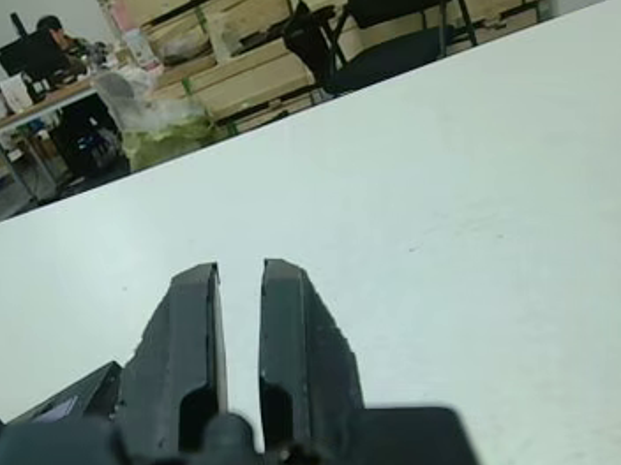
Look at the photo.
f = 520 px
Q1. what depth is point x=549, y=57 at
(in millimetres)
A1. 537 millimetres.

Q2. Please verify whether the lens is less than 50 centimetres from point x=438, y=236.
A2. Yep.

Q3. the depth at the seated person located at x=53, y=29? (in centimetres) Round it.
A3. 363 centimetres.

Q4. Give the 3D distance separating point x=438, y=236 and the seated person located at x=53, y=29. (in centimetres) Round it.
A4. 404 centimetres.

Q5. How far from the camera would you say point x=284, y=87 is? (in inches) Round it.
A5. 102 inches.

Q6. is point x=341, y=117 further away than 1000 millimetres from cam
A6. Nope.

